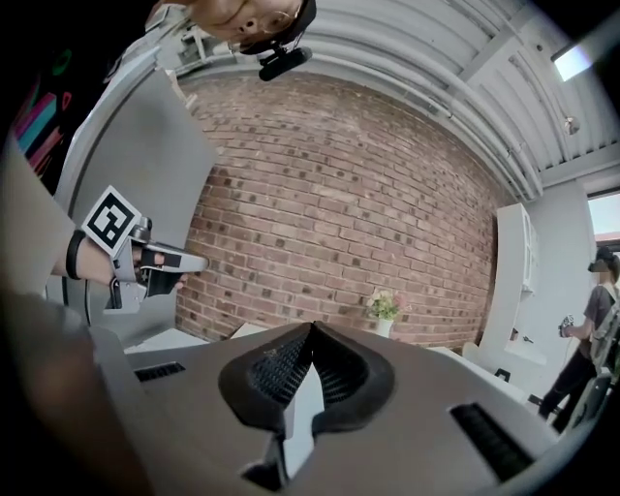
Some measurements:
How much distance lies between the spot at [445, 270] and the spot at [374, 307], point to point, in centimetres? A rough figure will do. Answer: Close to 64 cm.
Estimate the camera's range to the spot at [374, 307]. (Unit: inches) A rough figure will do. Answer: That's 22 in.
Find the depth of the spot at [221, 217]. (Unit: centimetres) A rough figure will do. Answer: 65 cm.
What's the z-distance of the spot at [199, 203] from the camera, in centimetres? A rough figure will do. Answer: I'd say 65 cm.
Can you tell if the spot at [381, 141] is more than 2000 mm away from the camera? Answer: No.
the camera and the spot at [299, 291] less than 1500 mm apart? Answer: Yes.
